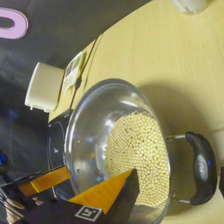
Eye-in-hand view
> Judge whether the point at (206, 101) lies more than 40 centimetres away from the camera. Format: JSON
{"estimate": false}
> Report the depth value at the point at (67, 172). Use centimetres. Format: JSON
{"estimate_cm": 33.9}
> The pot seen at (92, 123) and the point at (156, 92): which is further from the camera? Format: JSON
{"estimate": "pot seen at (92, 123)"}
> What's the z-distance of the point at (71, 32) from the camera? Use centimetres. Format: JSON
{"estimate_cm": 52.7}
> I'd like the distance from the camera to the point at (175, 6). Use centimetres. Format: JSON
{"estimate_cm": 28.5}
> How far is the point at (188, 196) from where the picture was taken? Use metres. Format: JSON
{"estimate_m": 0.177}
